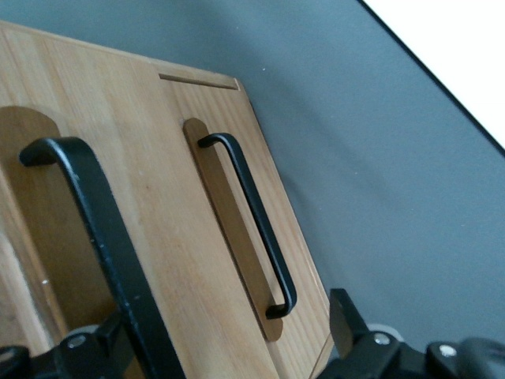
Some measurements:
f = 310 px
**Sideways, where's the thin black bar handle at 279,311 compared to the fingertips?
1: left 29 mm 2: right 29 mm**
2

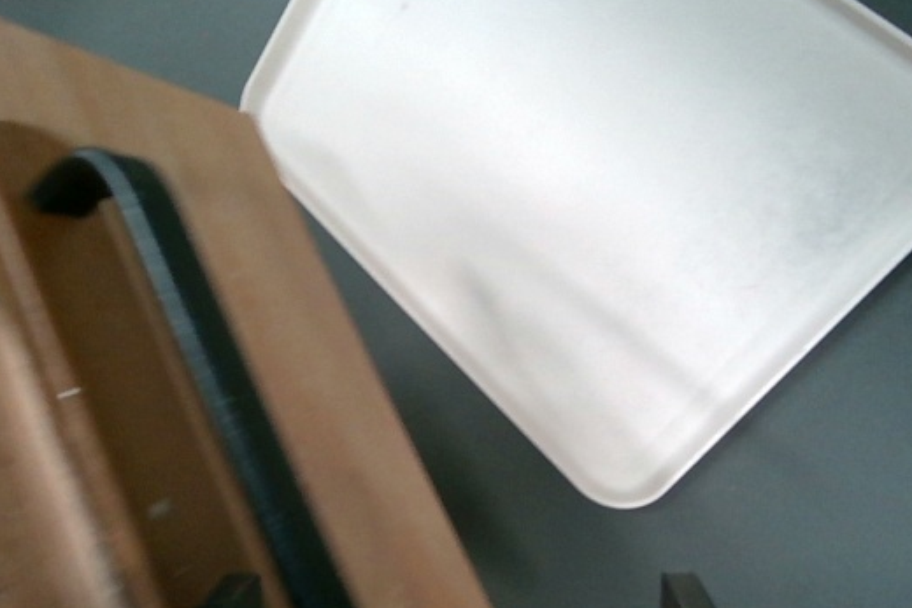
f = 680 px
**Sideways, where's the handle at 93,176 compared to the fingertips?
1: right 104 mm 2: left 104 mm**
2

